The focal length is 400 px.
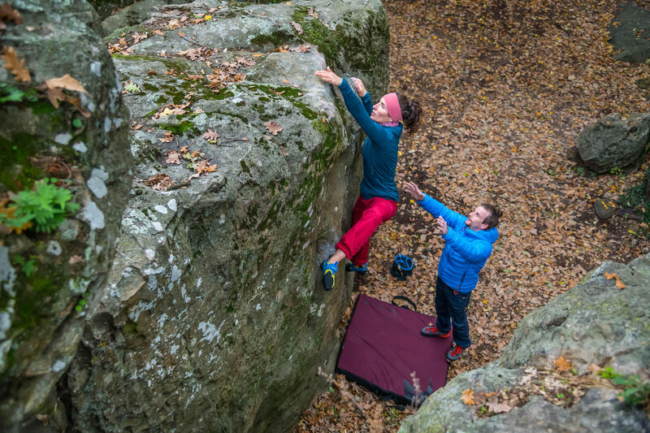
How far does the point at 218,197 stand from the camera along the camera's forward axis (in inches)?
131

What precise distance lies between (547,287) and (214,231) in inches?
263

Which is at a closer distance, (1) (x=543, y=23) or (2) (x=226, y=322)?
(2) (x=226, y=322)

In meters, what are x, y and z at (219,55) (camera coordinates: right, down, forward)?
(-1.38, -2.10, 5.23)

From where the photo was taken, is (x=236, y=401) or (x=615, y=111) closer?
(x=236, y=401)

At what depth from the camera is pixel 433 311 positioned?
7008 millimetres

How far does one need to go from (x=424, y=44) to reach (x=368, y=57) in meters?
6.78

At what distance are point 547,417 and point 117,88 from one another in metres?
3.24

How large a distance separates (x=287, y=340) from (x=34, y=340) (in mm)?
3311

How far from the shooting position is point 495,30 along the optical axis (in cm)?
1312

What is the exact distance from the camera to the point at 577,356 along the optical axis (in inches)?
116

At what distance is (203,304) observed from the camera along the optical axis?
3416 mm

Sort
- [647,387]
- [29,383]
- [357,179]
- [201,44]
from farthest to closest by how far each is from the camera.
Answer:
1. [357,179]
2. [201,44]
3. [647,387]
4. [29,383]

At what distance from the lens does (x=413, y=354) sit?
6.16 m

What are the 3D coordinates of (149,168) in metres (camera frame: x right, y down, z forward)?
(-1.48, -0.40, 3.38)

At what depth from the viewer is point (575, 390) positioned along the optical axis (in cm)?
264

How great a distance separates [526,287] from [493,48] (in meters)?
8.47

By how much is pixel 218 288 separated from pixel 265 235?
2.18 ft

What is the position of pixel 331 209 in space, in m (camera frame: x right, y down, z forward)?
(0.08, -0.09, 5.13)

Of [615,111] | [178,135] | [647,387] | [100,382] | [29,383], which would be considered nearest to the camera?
[29,383]

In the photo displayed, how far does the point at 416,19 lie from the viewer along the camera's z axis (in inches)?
519

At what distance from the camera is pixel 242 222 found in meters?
3.56

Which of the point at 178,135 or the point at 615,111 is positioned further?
the point at 615,111
